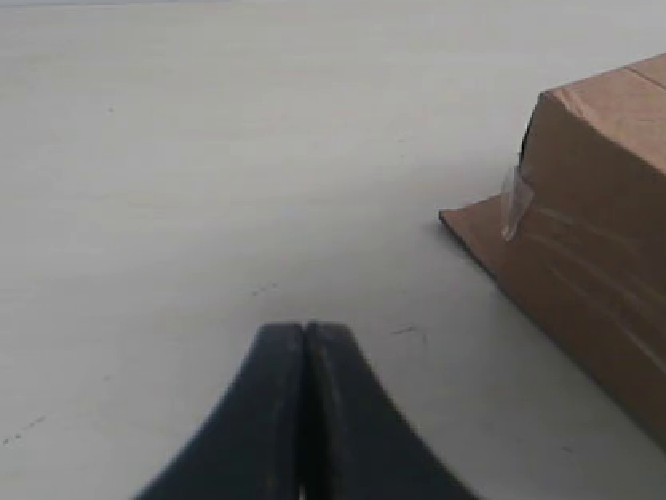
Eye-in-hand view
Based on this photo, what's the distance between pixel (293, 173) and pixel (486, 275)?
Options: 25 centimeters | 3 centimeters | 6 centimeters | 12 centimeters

12 centimeters

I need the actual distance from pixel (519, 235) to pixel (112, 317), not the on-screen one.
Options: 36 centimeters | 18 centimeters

18 centimeters

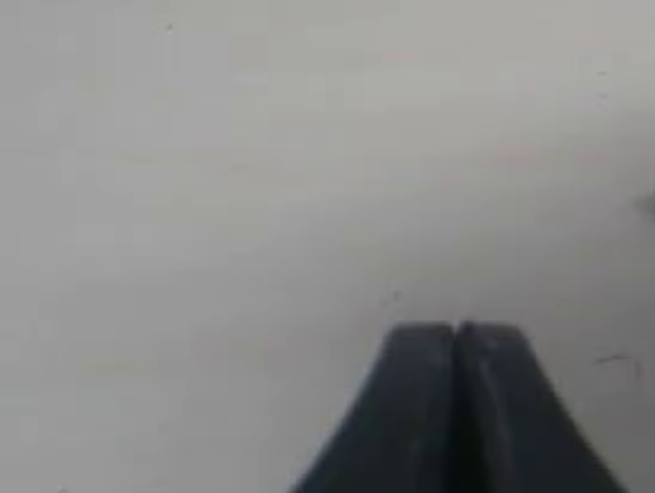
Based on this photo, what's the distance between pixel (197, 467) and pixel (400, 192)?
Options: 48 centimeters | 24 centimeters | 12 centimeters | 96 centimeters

12 centimeters

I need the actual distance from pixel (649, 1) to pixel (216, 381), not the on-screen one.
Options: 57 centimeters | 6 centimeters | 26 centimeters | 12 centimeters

26 centimeters

